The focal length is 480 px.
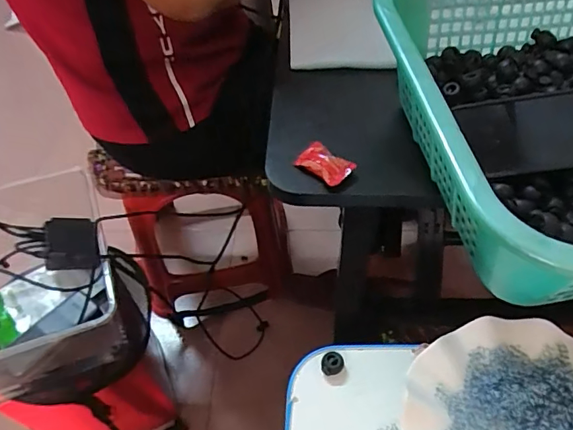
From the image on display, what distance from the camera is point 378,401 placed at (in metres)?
0.364

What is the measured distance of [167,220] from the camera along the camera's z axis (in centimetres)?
133.0

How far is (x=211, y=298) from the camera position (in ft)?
3.663

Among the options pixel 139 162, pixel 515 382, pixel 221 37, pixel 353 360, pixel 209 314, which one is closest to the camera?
pixel 515 382

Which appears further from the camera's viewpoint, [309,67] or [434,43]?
[309,67]

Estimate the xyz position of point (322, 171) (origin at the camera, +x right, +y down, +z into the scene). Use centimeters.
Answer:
(2.9, -3.4, 37.4)

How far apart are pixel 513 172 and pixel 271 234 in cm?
72.4

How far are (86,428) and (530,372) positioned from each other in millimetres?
879

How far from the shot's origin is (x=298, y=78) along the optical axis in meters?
0.479

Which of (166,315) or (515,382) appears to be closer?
(515,382)

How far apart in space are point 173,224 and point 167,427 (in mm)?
544

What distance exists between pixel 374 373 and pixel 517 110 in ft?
0.770

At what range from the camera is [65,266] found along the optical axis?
2.691ft

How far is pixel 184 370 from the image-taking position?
114.5 centimetres

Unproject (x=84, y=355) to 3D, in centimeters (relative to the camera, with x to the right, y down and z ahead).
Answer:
(-29.4, 20.6, 73.0)

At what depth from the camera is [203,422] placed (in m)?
0.996

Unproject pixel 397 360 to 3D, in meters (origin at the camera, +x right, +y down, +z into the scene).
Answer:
(0.091, 0.119, 0.384)

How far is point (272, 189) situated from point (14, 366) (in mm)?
538

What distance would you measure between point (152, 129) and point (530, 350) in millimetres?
577

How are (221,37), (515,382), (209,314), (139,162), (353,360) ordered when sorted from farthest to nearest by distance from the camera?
(209,314) > (139,162) > (221,37) > (353,360) > (515,382)

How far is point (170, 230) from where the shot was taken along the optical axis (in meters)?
1.358

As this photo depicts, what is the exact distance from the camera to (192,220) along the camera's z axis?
1343 millimetres

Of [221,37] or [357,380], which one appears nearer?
[357,380]
